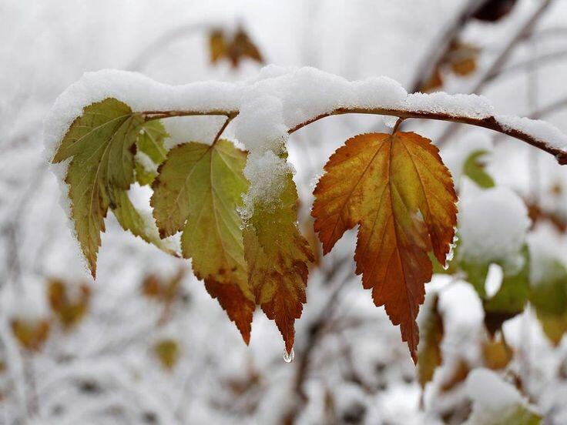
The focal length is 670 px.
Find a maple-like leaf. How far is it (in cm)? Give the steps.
Pixel: (390, 217)
Edge pixels: (373, 134), (416, 360)
Size in pixels = sqrt((416 - 373)^2 + (360 - 134)^2) = 230 px
Real size: about 7.3 cm
Distance from the camera = focal length * real size / size in pixels = 670 * 7.3 / 230 = 21.3 cm
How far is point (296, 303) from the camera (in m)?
0.20
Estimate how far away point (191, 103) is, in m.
0.22
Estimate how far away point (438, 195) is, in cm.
21.3
